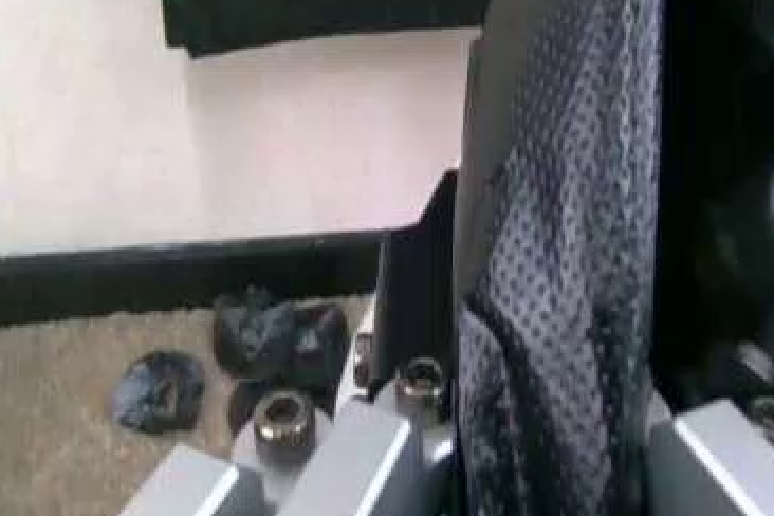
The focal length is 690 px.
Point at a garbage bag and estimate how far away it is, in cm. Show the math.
Position in the image: (159, 394)
Endpoints: (115, 391), (201, 391)
Apparent span = 201 - 115 = 86 px
True span: about 6.0 cm
Depth = focal length * true span / apparent span = 690 * 6.0 / 86 = 48.1 cm
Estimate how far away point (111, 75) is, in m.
0.418
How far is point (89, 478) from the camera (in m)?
0.455
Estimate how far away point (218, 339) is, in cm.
52.7
